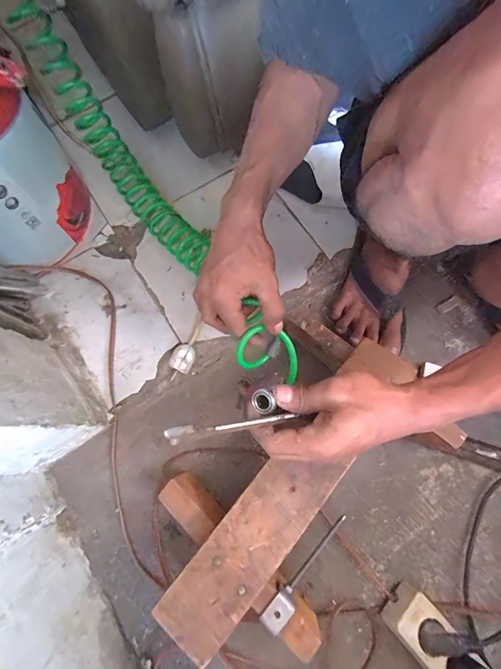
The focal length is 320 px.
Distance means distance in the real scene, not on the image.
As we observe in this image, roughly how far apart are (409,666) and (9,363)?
62.3 centimetres

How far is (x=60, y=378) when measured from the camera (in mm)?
459

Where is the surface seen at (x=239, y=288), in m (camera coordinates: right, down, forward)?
(-0.011, -0.047, 0.330)

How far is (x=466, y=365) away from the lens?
0.273 m

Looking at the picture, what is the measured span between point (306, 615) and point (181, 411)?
308mm

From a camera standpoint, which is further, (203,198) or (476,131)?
(203,198)

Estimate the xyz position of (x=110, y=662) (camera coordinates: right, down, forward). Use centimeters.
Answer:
(-17.5, 41.0, 40.4)

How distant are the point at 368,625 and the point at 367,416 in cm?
37.5

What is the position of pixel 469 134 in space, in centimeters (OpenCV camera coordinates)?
(10.9, -9.9, 16.1)

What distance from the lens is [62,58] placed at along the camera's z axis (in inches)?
21.56

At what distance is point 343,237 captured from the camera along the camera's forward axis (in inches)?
24.01

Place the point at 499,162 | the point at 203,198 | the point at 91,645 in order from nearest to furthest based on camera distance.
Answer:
the point at 499,162
the point at 91,645
the point at 203,198

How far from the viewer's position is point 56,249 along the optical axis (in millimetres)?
601

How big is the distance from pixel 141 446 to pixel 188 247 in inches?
12.83

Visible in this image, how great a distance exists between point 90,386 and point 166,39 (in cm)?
49.6

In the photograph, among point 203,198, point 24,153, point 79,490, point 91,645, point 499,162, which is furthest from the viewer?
point 203,198

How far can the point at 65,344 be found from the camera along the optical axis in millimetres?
540

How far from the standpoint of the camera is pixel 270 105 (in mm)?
331

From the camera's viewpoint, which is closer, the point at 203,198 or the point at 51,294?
the point at 51,294

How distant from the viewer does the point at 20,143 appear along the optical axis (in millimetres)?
429

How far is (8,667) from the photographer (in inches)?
11.86

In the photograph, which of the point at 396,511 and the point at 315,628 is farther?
the point at 396,511

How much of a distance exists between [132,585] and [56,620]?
4.30 inches
